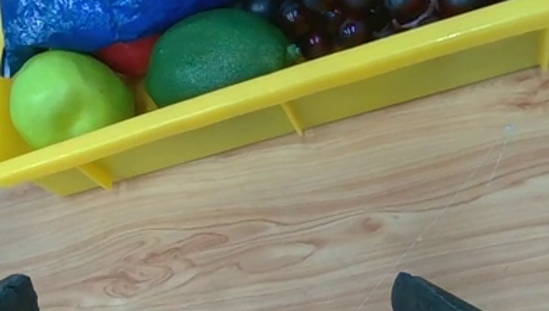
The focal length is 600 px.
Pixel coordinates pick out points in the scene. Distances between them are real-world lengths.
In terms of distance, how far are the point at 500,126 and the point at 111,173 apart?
0.22m

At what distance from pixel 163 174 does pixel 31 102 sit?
8.9 cm

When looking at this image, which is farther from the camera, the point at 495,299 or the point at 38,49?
the point at 38,49

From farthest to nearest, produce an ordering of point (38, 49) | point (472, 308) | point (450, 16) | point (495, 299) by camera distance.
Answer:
point (38, 49) → point (450, 16) → point (495, 299) → point (472, 308)

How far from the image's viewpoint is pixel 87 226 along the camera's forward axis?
374 mm

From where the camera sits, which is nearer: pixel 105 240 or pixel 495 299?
pixel 495 299

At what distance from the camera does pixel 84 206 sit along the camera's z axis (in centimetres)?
38.2

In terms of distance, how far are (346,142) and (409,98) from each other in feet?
0.13

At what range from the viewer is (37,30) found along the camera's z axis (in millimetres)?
338

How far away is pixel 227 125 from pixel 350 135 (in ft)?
0.23

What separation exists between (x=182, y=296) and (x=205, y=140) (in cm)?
8.9

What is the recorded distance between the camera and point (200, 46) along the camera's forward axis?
1.058 feet

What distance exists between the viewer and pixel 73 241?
37.2cm

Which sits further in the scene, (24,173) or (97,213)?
(97,213)

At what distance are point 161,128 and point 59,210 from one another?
0.410 feet

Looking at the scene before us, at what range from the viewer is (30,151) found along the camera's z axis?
1.204 feet

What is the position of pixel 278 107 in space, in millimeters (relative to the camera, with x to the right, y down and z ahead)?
(1, -24, 319)

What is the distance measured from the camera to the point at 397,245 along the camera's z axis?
0.30 m

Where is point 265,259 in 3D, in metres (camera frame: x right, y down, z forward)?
(-0.006, 0.057, 0.323)

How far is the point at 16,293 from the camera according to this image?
0.13 meters

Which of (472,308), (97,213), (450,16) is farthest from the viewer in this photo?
(97,213)

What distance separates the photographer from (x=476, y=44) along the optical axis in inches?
11.09

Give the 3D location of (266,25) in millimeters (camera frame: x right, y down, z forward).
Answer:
(-5, -67, 326)
